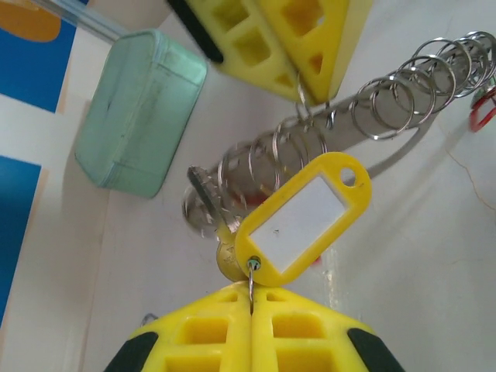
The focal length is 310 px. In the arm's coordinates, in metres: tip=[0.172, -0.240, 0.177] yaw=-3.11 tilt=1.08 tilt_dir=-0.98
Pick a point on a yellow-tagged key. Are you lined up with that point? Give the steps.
Yellow-tagged key: pixel (288, 232)
Spot straight below the gripper: (428, 304)
Offset right in the picture ≈ 0.019 m (as if seen from straight overhead; perspective puts the point's pixel left of the landing spot)
Offset up in the picture ≈ 0.017 m
Picture right, in the arm's axes = (cos(yaw), sin(yaw)) = (cos(-3.11), sin(-3.11)) = (-1.000, -0.032)
Picture up, in the arm's axes = (-sin(yaw), cos(yaw)) = (0.032, -1.000)
Move = offset right * picture right + offset up * picture up = 0.019 * (-1.000, -0.032) + 0.017 * (0.032, -1.000) = (-0.018, -0.018) m
Target = tip + move = (0.172, -0.240) + (-0.018, -0.018) = (0.154, -0.258) m
Length of the move = sqrt((-0.018)^2 + (-0.018)^2) = 0.025 m
Lined up (within 0.02 m)? 0.025 >= 0.02, so no
